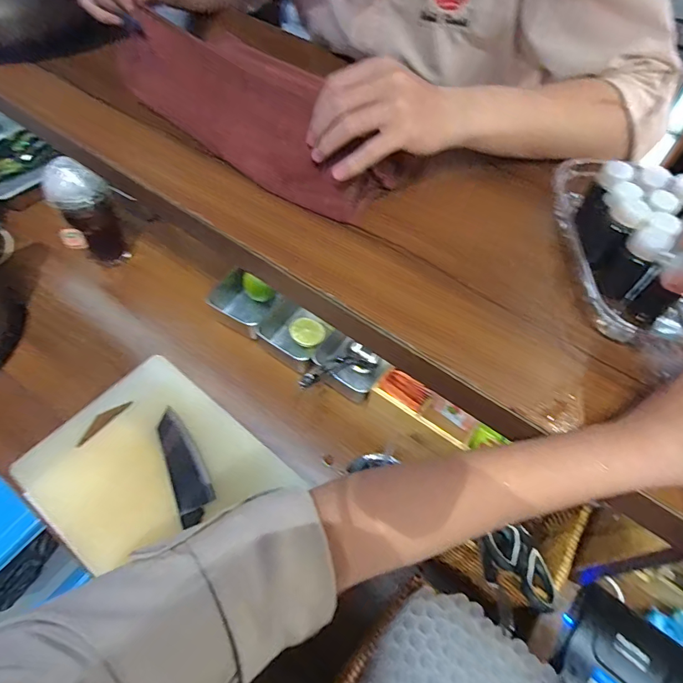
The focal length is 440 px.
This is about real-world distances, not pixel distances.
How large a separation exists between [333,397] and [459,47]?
488 millimetres

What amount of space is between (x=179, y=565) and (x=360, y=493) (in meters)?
0.115

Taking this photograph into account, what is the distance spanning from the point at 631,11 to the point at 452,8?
0.575 feet

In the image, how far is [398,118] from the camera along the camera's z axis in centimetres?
37.4

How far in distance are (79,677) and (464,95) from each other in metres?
0.496

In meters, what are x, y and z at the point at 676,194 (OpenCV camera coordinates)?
(0.290, -0.127, 0.384)

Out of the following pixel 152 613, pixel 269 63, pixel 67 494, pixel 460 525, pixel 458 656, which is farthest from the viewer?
pixel 269 63

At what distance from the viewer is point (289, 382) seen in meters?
0.720

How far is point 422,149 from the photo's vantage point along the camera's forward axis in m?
0.401

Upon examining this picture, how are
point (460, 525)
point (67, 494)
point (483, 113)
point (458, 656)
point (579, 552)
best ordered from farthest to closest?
point (67, 494) → point (579, 552) → point (483, 113) → point (458, 656) → point (460, 525)

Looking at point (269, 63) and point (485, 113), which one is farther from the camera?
point (269, 63)

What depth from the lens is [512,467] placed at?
0.916 feet

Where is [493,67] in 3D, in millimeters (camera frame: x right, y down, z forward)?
(183, -330, 533)

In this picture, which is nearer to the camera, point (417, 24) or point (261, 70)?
point (417, 24)

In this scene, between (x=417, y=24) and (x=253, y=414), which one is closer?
(x=417, y=24)

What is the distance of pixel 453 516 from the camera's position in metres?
0.276

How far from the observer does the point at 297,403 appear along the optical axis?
0.703 m

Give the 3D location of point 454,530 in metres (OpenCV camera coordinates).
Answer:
(0.071, 0.120, 0.281)

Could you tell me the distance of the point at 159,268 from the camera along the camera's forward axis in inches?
38.64

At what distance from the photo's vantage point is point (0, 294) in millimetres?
728

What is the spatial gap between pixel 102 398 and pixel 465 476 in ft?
1.918

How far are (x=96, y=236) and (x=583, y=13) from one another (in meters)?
0.773

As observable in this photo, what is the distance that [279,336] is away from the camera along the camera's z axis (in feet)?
2.486
